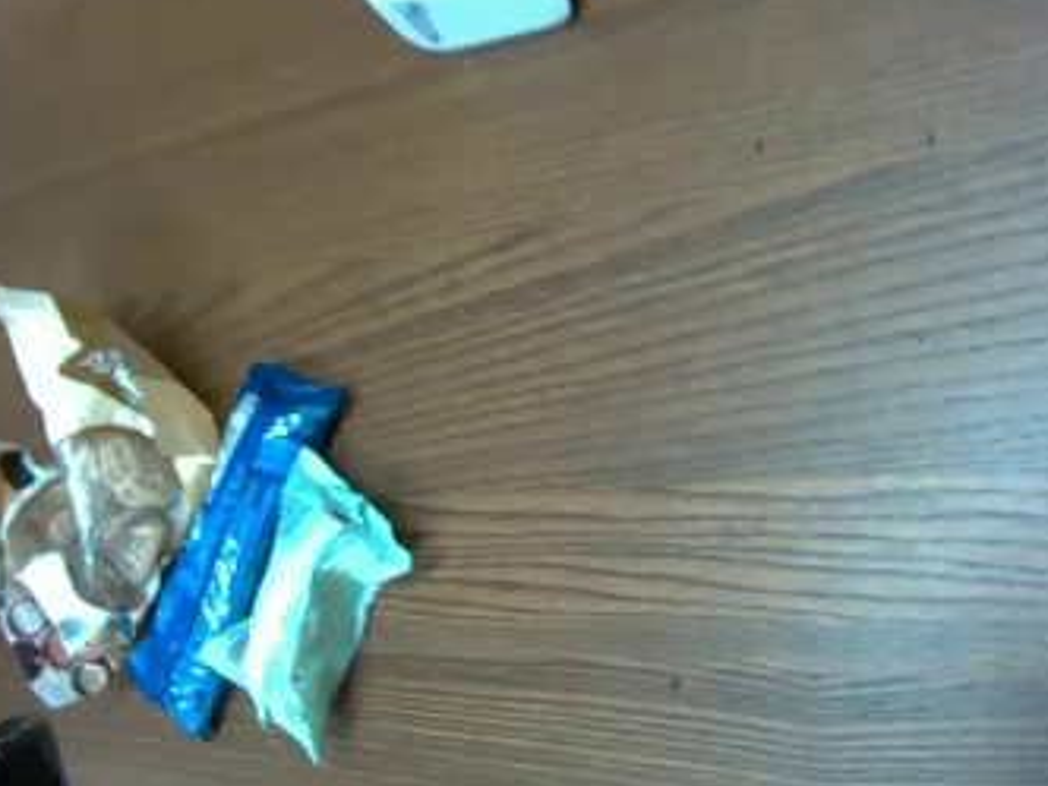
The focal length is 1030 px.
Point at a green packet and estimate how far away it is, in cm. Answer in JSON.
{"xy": [282, 655], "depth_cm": 44.6}
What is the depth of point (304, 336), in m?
0.53
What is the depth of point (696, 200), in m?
0.43
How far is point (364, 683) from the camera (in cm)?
48.4
